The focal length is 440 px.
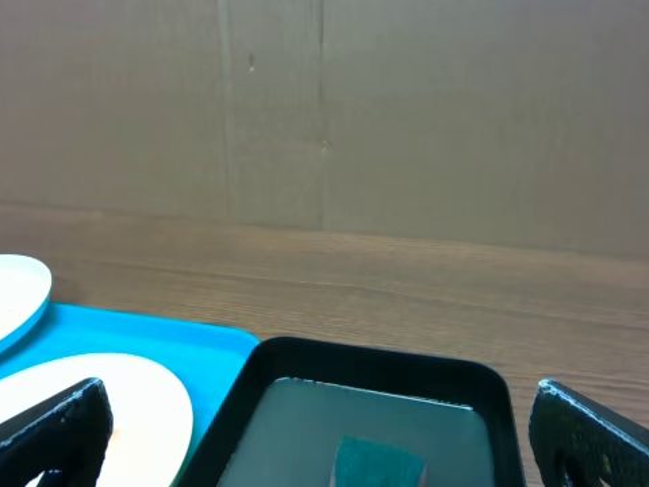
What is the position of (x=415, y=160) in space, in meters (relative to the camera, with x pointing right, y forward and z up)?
(0.122, 0.587, 0.111)

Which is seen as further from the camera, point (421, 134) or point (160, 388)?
point (421, 134)

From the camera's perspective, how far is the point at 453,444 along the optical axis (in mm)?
302

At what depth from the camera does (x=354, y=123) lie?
0.59 m

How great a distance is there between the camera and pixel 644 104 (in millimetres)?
500

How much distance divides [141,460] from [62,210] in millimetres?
603

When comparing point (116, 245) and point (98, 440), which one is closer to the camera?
point (98, 440)

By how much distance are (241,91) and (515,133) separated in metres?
0.37

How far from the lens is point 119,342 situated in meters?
0.41

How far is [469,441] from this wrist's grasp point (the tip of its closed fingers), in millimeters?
254

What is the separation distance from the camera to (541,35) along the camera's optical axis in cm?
49.7

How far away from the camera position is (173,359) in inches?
15.41

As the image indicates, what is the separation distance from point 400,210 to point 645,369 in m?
0.33

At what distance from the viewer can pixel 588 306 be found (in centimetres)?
46.5

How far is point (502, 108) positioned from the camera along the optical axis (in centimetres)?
53.6

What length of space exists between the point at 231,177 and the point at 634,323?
1.747 feet

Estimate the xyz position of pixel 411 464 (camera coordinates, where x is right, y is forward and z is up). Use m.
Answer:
(0.052, 0.260, -0.131)

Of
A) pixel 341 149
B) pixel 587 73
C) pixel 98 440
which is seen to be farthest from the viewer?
pixel 341 149

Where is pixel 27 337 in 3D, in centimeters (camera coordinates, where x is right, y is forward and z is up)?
(-28.8, 41.8, -9.1)

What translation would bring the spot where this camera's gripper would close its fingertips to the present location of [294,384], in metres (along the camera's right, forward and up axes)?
(-0.023, 0.260, -0.080)

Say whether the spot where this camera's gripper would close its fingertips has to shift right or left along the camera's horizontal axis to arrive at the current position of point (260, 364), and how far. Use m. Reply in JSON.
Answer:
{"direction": "left", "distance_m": 0.049}

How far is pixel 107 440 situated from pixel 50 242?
639 mm

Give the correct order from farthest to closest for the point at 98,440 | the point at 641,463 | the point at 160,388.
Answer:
1. the point at 160,388
2. the point at 98,440
3. the point at 641,463

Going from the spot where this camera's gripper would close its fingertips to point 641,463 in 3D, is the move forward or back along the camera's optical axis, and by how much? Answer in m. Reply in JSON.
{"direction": "back", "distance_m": 0.031}

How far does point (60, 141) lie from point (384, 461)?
716mm

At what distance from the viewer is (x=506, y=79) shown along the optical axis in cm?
52.3

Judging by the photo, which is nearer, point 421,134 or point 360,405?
point 360,405
